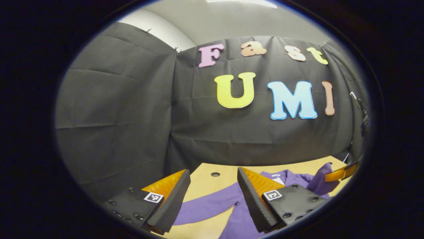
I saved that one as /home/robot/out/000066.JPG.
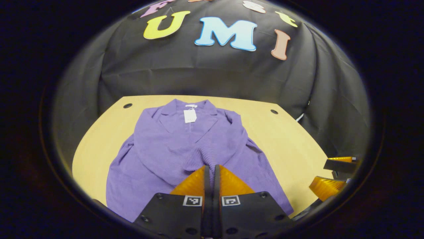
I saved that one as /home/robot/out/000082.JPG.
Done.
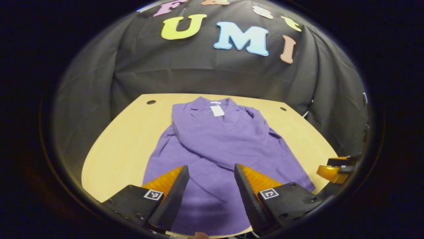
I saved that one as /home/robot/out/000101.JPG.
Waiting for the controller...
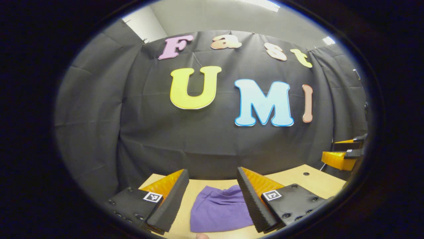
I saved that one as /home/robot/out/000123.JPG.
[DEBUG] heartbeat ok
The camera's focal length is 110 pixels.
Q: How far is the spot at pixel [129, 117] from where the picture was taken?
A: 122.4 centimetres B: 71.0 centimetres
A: B
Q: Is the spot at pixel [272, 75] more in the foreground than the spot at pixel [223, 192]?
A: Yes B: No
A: B
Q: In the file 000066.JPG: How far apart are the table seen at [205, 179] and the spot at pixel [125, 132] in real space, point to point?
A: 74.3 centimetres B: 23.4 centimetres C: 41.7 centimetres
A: A
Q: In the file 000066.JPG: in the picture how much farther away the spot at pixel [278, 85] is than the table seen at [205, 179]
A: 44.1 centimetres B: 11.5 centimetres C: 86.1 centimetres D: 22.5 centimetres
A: B
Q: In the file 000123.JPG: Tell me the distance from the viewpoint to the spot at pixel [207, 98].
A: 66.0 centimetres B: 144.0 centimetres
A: A
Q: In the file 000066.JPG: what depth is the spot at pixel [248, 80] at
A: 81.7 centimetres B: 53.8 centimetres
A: A
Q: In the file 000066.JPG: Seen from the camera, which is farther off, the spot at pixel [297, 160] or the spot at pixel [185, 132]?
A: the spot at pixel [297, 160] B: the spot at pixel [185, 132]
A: B
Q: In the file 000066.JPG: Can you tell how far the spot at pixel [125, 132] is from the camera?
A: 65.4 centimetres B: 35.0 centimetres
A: A
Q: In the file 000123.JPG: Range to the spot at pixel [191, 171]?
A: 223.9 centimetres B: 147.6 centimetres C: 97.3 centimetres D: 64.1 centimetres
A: D
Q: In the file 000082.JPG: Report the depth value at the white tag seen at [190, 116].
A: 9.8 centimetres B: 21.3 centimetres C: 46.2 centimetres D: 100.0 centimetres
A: C
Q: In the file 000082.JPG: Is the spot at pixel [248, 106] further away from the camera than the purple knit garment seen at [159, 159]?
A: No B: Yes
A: B
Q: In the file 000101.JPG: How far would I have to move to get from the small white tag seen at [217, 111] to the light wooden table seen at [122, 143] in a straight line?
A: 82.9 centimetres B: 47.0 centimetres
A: B
